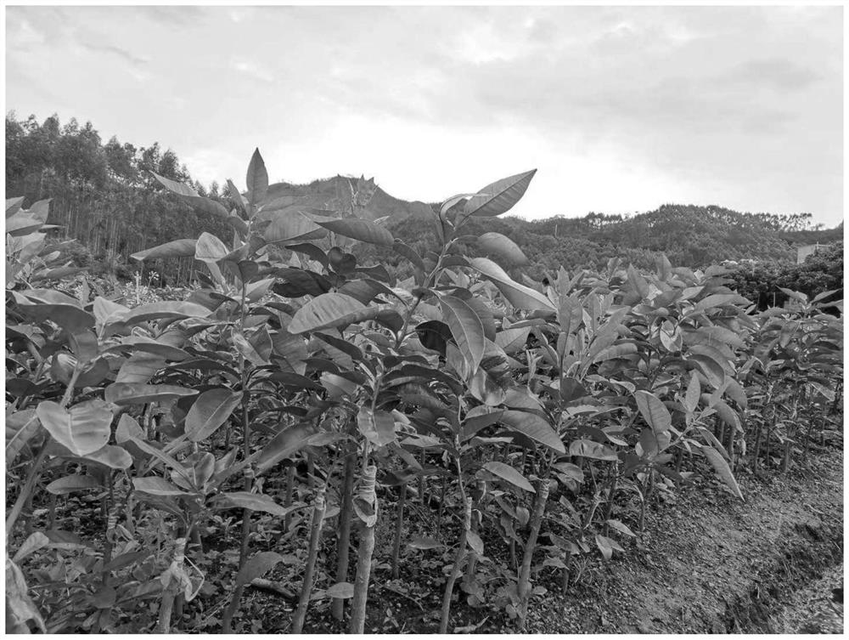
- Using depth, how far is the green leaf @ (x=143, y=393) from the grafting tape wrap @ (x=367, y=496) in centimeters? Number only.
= 34.5
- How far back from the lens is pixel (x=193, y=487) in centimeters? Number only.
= 91.8
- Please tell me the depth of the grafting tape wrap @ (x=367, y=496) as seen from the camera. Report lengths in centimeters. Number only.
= 94.8
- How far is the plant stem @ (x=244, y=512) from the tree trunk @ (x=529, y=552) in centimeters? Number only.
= 53.9
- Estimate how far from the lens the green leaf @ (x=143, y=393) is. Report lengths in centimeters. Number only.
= 91.9
